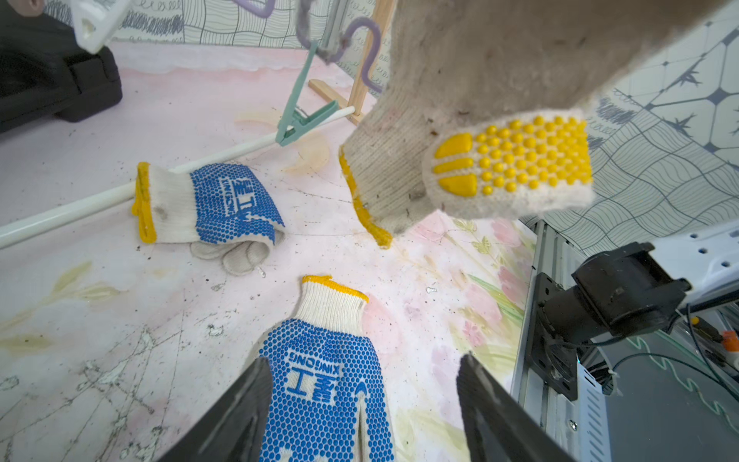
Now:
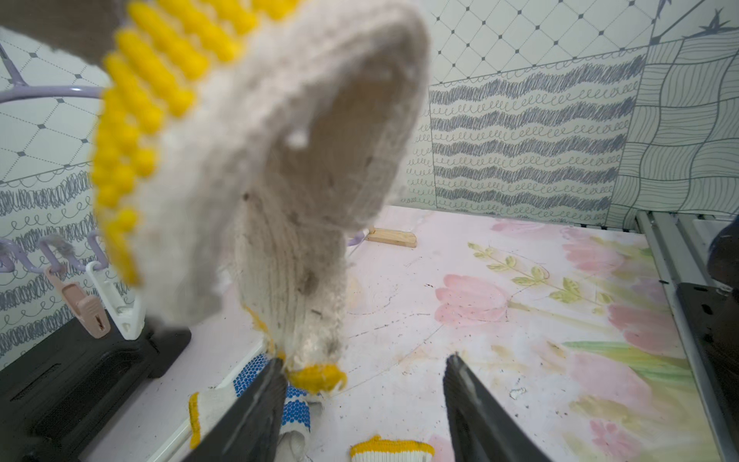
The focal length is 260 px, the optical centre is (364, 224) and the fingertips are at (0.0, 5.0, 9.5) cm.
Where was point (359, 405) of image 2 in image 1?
[313, 250]
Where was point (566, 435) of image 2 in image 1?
[450, 323]
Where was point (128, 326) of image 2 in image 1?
[88, 28]
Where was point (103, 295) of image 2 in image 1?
out of view
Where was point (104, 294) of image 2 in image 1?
out of view
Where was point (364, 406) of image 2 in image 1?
[318, 252]
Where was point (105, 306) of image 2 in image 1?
out of view
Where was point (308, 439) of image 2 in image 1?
[269, 255]
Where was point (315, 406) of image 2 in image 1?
[278, 234]
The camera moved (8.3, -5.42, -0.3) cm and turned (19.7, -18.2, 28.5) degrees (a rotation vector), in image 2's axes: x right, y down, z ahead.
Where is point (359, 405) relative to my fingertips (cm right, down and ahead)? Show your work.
In image 1: (313, 250)
Lens distortion: small
With the camera's turn undone = (313, 250) rotated by (-19.7, 18.2, -28.5) degrees = (437, 347)
Disparity in x = 437 - 359 = 78 px
Pixels from centre = 437 - 364 = 73 px
Depth = (focal length × move right - pixels from centre × move ahead) / disparity = (260 × 8.3 - 73 × (-0.3)) / 78 = (2158 - (-21.9)) / 78 = 2179.9 / 78 = 27.9 cm
Right of the camera ≈ -0.6 cm
Down from the camera ≈ 18.2 cm
From the fingertips = (right, down, depth) - fingertips = (-0.6, 18.2, 27.9) - (0.0, 5.0, 9.5) = (-0.6, 13.2, 18.4) cm
Between the fingers? no
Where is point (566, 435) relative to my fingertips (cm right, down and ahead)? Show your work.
In image 1: (450, 323)
Lens distortion: small, but non-square pixels can throw off triangulation
Depth by eye ≈ 22.8 cm
Right of the camera ≈ 17.8 cm
Down from the camera ≈ 17.4 cm
From the fingertips = (right, down, depth) - fingertips = (17.8, 17.4, 22.8) - (0.0, 5.0, 9.5) = (17.8, 12.4, 13.3) cm
Between the fingers? no
